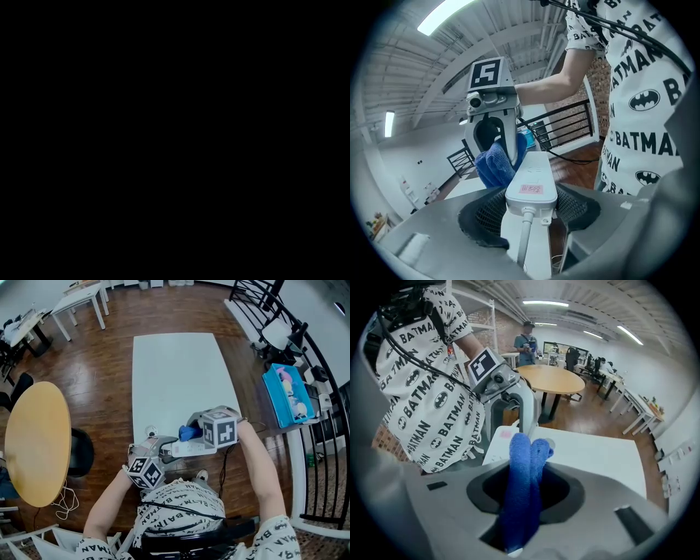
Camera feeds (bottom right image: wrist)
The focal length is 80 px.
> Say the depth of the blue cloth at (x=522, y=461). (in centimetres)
7.8 cm
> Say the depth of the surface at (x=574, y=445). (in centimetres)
35.0 cm
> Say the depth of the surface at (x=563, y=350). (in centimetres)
341.6 cm
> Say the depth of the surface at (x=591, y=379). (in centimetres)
307.2 cm
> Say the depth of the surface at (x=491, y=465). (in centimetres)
7.6 cm
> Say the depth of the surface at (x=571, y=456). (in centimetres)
31.7 cm
